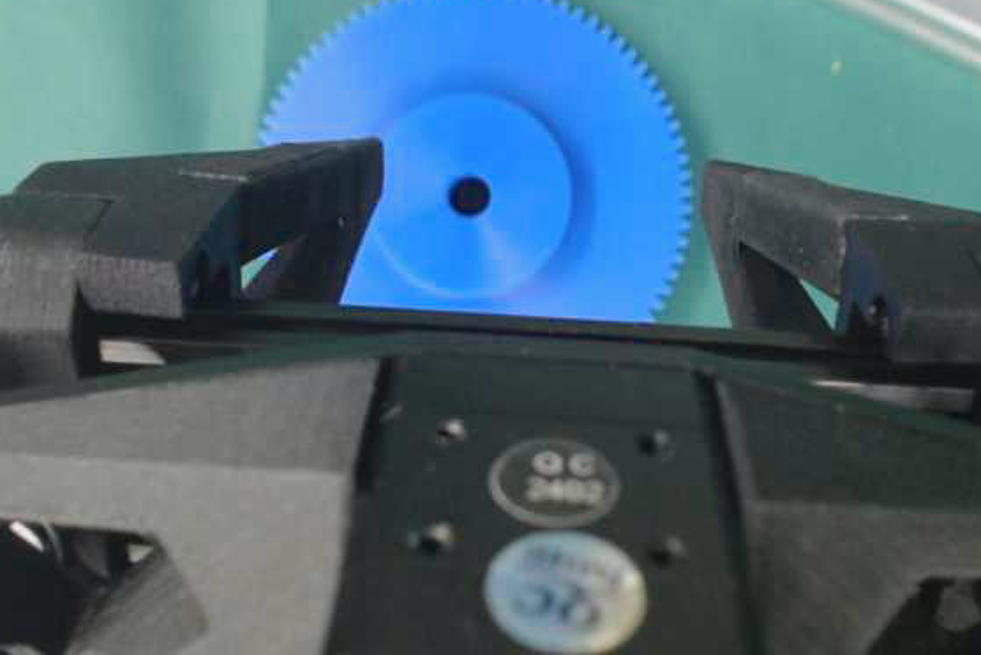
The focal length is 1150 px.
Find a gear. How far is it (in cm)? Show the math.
Pixel: (498, 170)
Opposite edges: (259, 134), (688, 157)
Size in pixels = sqrt((688 - 259)**2 + (157 - 134)**2) = 430 px
Real size ~ 10.8 cm
Distance = focal length * real size / size in pixels = 1150 * 10.8 / 430 = 28.9 cm
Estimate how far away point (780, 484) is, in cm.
8.8
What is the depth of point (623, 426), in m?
0.091
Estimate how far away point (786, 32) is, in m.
0.289
